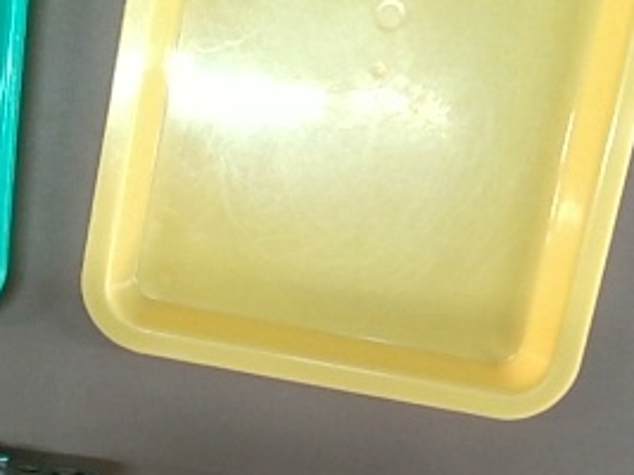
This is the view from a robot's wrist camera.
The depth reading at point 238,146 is 19.4 inches.
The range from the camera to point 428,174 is 19.7 inches.
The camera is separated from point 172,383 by 19.7 inches.
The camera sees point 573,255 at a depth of 19.4 inches.
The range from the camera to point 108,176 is 18.3 inches.
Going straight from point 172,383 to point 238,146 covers 5.3 inches.
